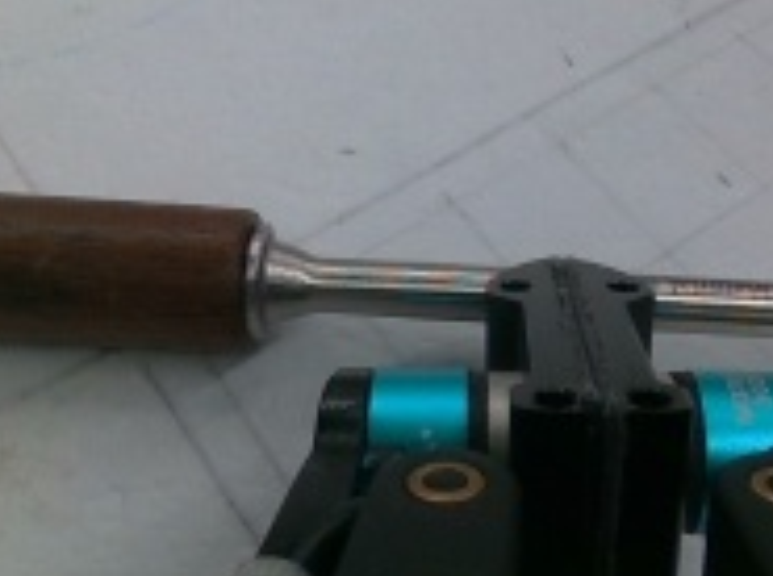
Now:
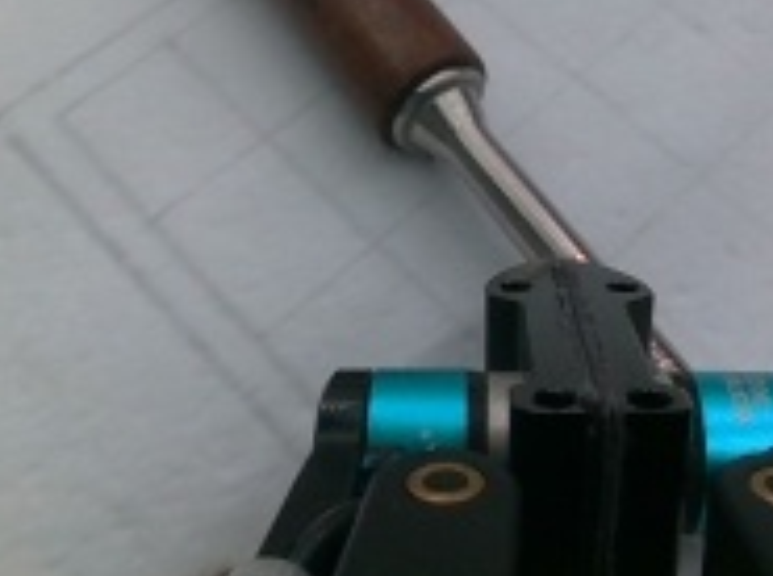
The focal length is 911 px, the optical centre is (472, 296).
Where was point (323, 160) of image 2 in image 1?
hidden
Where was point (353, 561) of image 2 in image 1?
on the gripper
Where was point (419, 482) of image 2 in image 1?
on the gripper
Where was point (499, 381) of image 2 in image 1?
on the gripper
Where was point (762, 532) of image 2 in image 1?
on the gripper
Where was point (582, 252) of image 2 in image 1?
out of view
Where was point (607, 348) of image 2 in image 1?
on the gripper
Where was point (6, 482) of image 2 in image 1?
out of view
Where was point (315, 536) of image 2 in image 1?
on the gripper
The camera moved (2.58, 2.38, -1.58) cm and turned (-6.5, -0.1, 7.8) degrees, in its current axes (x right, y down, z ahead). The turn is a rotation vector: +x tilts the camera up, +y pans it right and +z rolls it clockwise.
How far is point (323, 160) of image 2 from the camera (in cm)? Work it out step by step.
Match in image 1: hidden, so can't triangulate
Depth by eye ≈ 12.6 cm
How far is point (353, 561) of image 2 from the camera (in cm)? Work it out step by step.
Match in image 1: it moves with the camera, so can't triangulate
Depth by eye ≈ 6.1 cm
